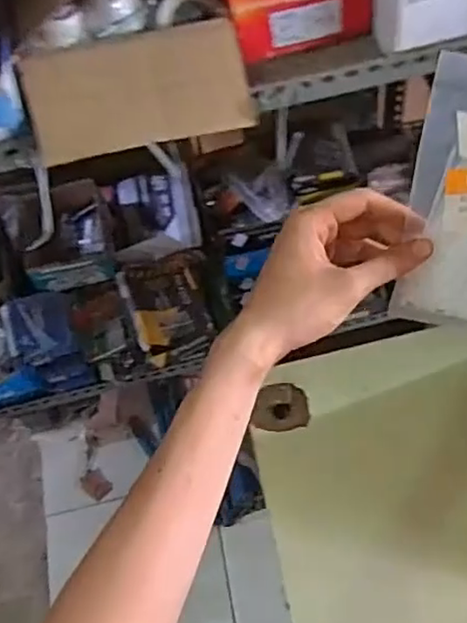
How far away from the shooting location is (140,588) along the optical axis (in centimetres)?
34.3

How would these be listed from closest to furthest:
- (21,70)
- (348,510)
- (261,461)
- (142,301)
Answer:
1. (21,70)
2. (348,510)
3. (261,461)
4. (142,301)

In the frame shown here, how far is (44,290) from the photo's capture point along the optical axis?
3.659ft

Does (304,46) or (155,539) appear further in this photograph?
(304,46)

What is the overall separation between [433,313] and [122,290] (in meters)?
0.790

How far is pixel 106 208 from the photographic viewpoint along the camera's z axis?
121.6 cm

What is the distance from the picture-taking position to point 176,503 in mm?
359

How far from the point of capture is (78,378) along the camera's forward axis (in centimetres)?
113.0

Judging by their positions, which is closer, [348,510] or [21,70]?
[21,70]

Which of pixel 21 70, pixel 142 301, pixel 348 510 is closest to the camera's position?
pixel 21 70

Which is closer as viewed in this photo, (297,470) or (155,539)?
(155,539)

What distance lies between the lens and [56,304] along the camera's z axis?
3.651 feet

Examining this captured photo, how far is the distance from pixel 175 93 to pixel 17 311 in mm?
582

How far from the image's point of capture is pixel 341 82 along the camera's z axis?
2.166 ft

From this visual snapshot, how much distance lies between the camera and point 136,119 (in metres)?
0.630

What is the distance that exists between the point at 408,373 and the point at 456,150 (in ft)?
1.686

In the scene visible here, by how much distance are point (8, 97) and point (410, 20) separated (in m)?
0.387

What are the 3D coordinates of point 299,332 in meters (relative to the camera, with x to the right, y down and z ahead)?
(0.041, 0.013, 0.374)

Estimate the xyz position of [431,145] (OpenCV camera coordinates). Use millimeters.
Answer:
(116, -97, 360)

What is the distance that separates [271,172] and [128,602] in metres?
0.963

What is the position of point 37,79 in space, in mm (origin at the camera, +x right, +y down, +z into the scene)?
(-180, -216, 631)

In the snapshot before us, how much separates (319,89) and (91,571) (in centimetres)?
51.6

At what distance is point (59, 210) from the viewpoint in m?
1.197
